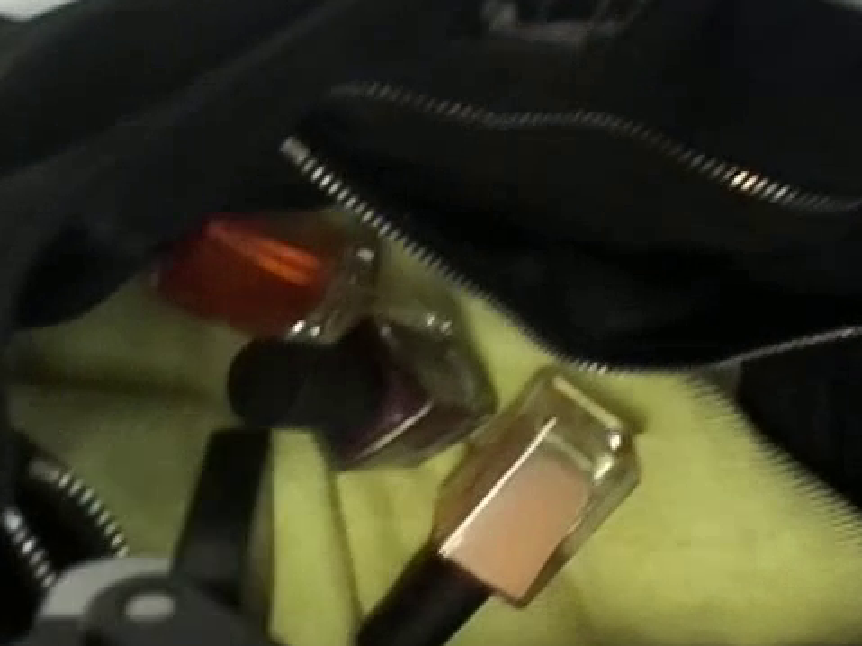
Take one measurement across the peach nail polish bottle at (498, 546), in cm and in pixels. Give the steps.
Real span ~ 3.1 cm
Endpoints: (440, 493), (544, 587)
Span in pixels = sqrt((544 - 440)**2 + (587 - 493)**2) = 140 px
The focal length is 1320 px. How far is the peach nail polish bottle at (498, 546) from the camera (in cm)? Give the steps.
Distance from the camera = focal length * real span / span in pixels = 1320 * 3.1 / 140 = 29.2 cm
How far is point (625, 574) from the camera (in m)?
0.313
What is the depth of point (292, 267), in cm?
28.4
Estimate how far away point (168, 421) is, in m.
0.297
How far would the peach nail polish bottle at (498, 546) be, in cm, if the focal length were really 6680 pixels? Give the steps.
Distance from the camera = focal length * real span / span in pixels = 6680 * 3.1 / 140 = 147.9 cm
